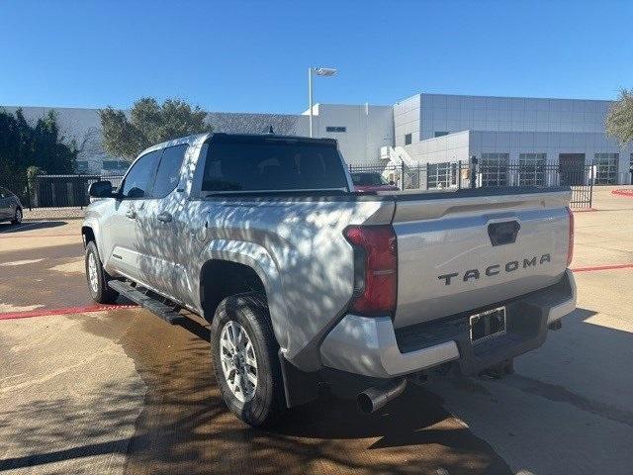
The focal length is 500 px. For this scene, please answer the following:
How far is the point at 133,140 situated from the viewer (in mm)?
37844

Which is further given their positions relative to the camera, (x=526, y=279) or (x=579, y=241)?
(x=579, y=241)

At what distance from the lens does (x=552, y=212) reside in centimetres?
344

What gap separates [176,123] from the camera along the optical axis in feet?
122

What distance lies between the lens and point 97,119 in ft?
162

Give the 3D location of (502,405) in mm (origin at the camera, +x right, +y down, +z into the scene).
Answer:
(1368, 1231, 3682)

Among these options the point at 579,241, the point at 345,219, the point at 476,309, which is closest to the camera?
the point at 345,219

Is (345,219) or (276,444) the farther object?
(276,444)

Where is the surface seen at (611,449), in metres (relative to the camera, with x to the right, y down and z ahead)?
(1.79, 1.28, 3.04)

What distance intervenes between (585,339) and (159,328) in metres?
4.51

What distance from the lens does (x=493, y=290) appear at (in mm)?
3074

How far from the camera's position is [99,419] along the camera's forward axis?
3.55 metres

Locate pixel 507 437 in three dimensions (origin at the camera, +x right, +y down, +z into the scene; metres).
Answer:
(1.23, 1.29, 3.22)

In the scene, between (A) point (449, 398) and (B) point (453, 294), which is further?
(A) point (449, 398)

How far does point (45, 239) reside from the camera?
1497 cm

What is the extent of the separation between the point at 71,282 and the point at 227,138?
5.41m

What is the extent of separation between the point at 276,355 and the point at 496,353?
1300 mm

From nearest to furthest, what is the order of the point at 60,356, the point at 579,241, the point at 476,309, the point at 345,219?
1. the point at 345,219
2. the point at 476,309
3. the point at 60,356
4. the point at 579,241

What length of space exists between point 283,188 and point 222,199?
97 cm

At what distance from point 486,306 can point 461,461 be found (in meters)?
0.93

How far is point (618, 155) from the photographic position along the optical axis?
48.2 meters

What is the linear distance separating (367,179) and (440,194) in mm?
16699

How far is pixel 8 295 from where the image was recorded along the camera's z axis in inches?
298
